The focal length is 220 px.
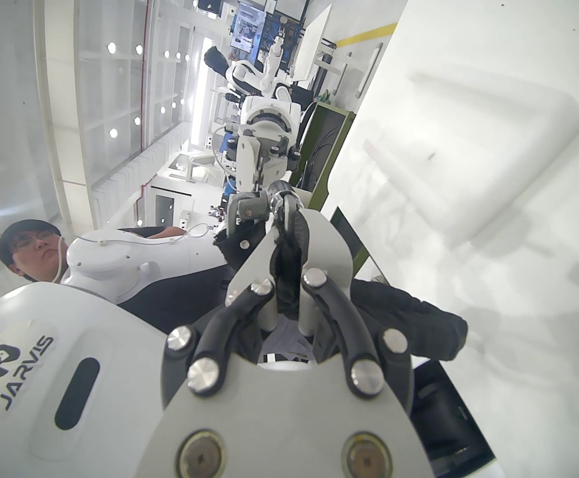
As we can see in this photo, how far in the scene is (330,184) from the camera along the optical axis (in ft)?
2.023

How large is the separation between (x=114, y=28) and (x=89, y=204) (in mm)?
3403

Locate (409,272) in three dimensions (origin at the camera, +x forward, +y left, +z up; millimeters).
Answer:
(327, -184, -65)

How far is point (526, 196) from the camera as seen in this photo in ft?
0.677

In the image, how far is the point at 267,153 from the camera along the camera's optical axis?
240 mm

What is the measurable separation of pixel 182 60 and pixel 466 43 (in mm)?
6999

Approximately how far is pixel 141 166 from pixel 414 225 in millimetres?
6487

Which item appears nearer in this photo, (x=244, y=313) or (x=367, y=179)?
(x=244, y=313)

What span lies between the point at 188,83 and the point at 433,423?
23.785ft

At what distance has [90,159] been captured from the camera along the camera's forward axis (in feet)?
13.376

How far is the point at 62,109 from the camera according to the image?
10.176 feet

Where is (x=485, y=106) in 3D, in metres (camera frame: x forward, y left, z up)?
(0.246, -0.238, 0.150)

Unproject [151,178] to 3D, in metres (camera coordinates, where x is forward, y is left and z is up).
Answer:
(5.574, 3.609, 1.360)

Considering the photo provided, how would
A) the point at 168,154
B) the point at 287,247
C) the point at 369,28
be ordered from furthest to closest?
the point at 168,154 → the point at 369,28 → the point at 287,247

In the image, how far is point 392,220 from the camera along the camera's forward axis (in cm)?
37.7

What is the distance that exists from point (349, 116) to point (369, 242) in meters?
0.397

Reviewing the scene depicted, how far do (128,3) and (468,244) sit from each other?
665.7 cm

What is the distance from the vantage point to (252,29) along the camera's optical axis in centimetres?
370.1

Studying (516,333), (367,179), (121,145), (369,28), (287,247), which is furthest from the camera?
(121,145)

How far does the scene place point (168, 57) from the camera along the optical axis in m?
5.055

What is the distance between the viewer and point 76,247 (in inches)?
14.08

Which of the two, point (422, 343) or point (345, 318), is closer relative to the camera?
point (345, 318)

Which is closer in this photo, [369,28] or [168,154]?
[369,28]
